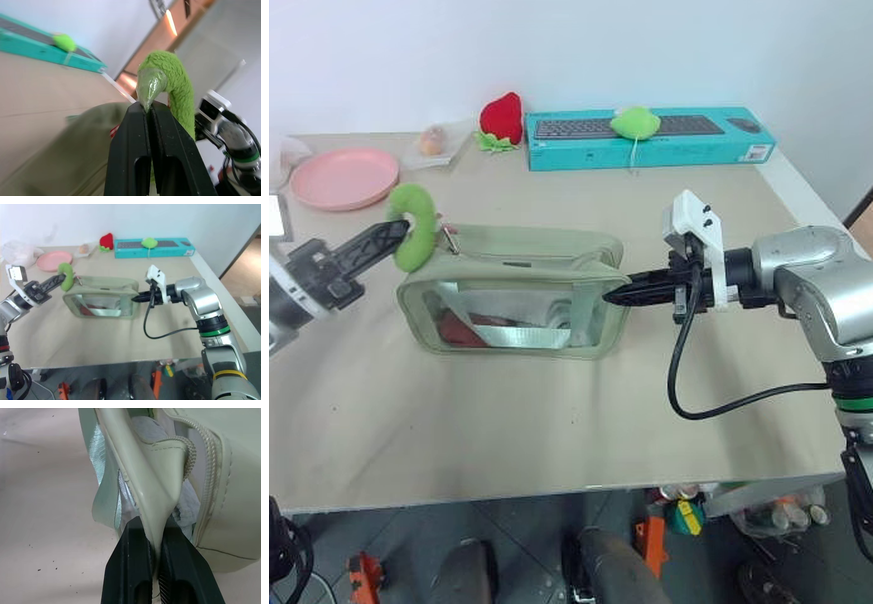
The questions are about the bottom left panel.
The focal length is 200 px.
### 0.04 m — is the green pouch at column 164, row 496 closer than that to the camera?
no

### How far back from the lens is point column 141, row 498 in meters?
Estimated at 0.068 m.

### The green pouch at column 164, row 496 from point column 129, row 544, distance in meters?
Estimated: 0.022 m.

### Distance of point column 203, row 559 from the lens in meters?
Maybe 0.064 m.

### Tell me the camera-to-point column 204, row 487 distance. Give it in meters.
That's 0.077 m.

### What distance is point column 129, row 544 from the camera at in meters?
Close to 0.065 m.

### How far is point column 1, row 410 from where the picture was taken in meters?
About 0.351 m.

